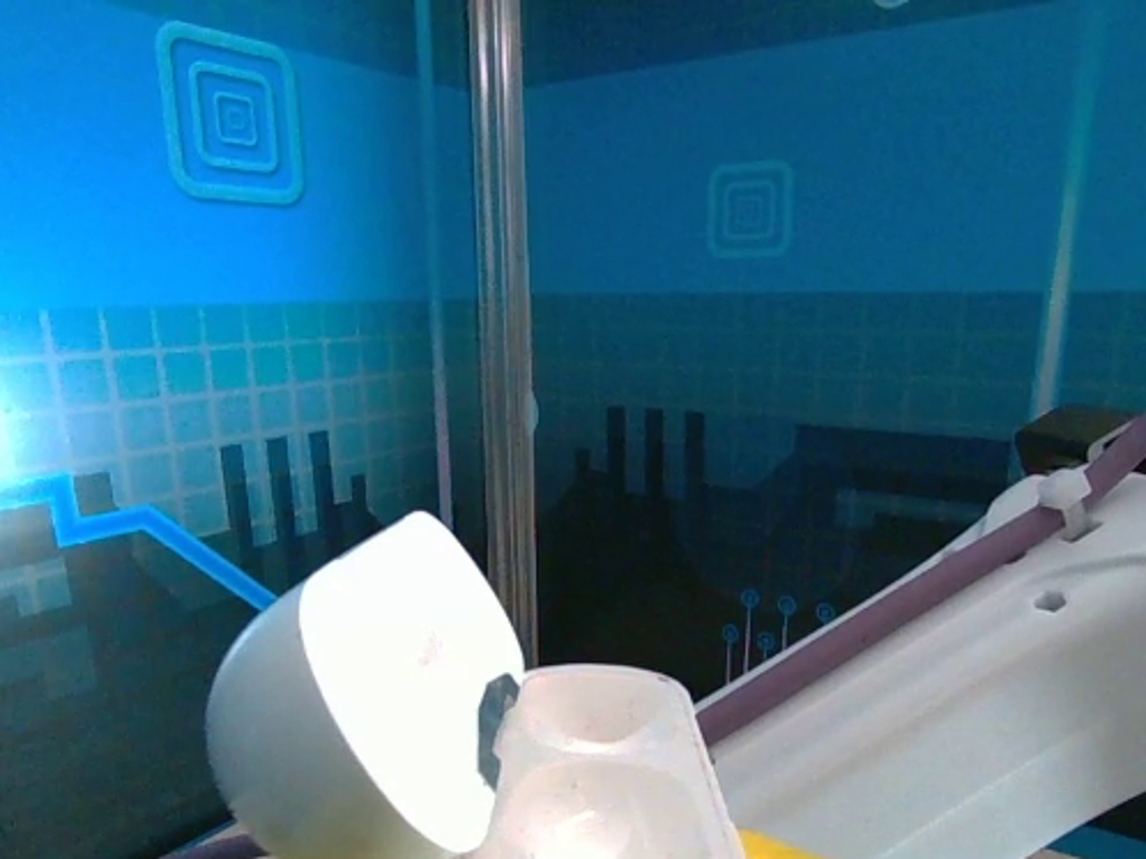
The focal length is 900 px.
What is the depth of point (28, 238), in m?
0.56
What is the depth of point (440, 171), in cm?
82.8
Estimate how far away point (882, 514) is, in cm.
74.9
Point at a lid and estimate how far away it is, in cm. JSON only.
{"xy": [357, 703], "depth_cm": 5.9}
